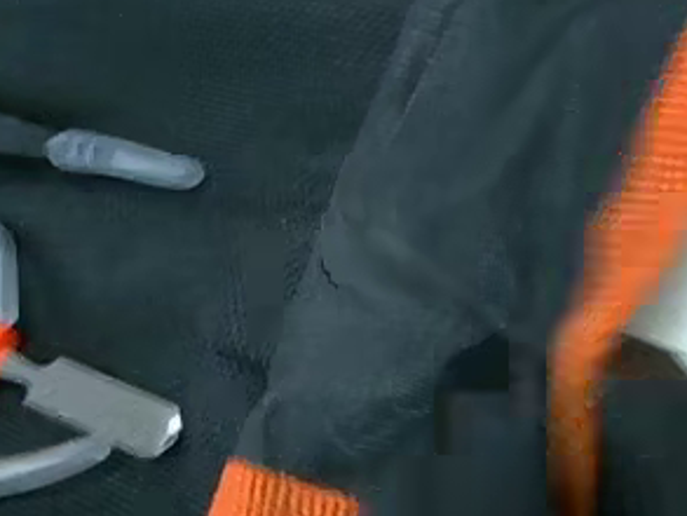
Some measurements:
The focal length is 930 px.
Query: Camera-to-point column 287, row 165 range?
Result: approx. 129 mm
Query: Find the distance between point column 336, row 214 and the camera.
Result: approx. 119 mm
Query: Let me know the depth of point column 524, row 364.
Result: approx. 89 mm
